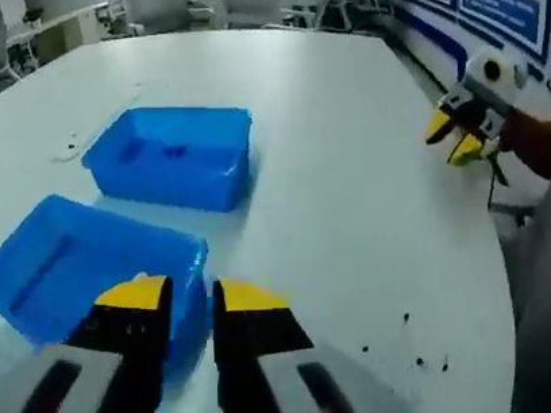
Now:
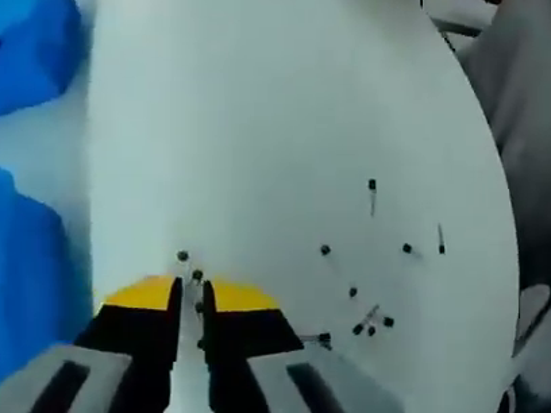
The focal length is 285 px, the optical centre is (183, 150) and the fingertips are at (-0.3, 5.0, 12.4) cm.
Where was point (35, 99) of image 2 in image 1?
[206, 206]
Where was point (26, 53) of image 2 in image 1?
[209, 173]
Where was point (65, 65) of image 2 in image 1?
[233, 196]
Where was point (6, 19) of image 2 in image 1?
[196, 139]
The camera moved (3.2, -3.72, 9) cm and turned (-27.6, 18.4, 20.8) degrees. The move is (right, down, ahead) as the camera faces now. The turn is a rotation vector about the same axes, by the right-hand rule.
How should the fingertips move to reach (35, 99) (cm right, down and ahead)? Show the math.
In image 1: (206, 206)
Lens distortion: too large to triangulate
Depth ≈ 17.2 cm
Right of the camera ≈ -10.0 cm
Down from the camera ≈ -3.5 cm
From the fingertips = (right, down, depth) - fingertips = (-10.0, -3.5, 17.2) - (-0.3, 5.0, 12.4) = (-9.7, -8.5, 4.8) cm
Would the fingertips close on that exact spot? no
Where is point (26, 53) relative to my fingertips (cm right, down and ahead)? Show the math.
In image 1: (209, 173)
Lens distortion: too large to triangulate
Depth ≈ 13.3 cm
Right of the camera ≈ -8.7 cm
Down from the camera ≈ -5.4 cm
From the fingertips = (right, down, depth) - fingertips = (-8.7, -5.4, 13.3) - (-0.3, 5.0, 12.4) = (-8.4, -10.4, 0.9) cm
Would the fingertips close on that exact spot? no
